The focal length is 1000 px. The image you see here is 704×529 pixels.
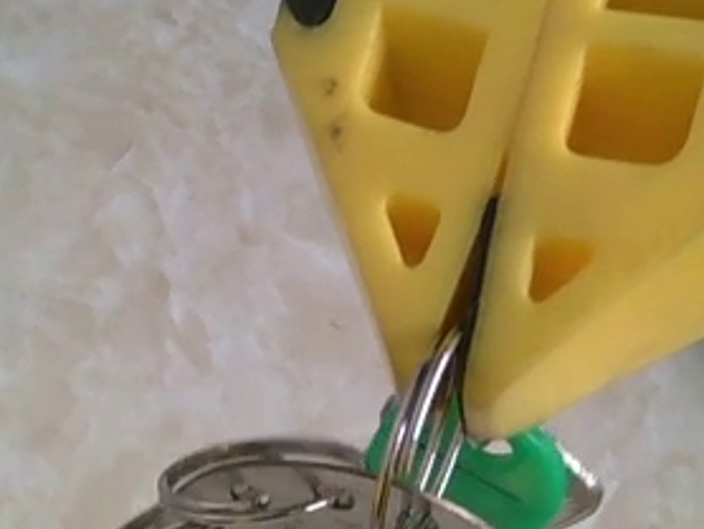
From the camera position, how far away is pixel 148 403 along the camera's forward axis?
38.5 cm

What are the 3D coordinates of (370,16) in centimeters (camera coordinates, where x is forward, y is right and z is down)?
(9.2, 0.2, -2.3)

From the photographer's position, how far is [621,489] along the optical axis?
43.1 centimetres

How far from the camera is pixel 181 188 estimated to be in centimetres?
45.7

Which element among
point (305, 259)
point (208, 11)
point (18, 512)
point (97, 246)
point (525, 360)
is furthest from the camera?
point (208, 11)

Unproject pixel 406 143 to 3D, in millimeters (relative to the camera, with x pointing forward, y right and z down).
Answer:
(90, 5, -11)

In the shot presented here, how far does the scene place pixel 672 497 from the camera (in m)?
0.438

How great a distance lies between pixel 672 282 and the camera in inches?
3.42

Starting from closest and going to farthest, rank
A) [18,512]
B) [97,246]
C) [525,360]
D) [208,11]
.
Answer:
[525,360]
[18,512]
[97,246]
[208,11]

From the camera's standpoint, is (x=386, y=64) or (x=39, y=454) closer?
(x=386, y=64)

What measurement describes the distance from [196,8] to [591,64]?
478mm

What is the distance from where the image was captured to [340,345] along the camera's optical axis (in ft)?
1.417

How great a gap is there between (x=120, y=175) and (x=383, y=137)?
1.234ft

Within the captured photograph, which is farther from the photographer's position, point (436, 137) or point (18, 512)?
point (18, 512)

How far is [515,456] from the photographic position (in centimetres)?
10.3

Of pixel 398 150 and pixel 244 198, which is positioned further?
pixel 244 198

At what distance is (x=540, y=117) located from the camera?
0.087 meters

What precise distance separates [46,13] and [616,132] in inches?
18.09

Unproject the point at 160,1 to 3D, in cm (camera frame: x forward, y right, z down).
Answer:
(53.3, -10.3, -14.2)

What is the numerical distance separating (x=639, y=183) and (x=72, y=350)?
13.20 inches

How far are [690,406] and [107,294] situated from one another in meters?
0.273

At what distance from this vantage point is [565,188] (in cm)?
8.6

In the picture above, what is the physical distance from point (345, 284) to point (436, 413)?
0.361m
